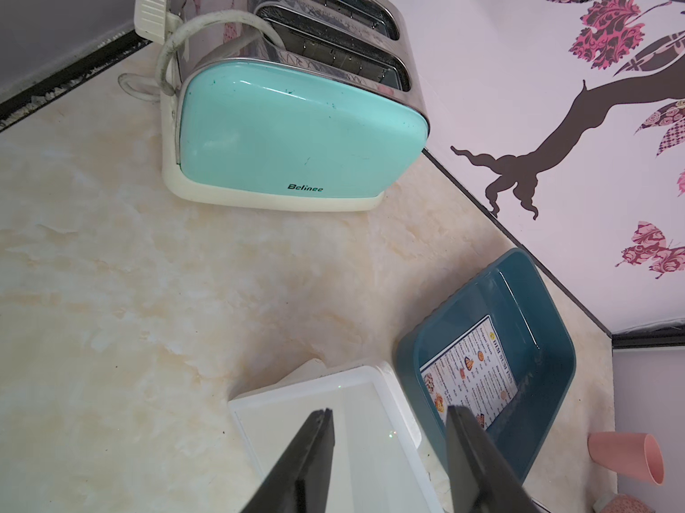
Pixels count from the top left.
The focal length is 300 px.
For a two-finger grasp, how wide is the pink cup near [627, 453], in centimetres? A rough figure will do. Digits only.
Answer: 8
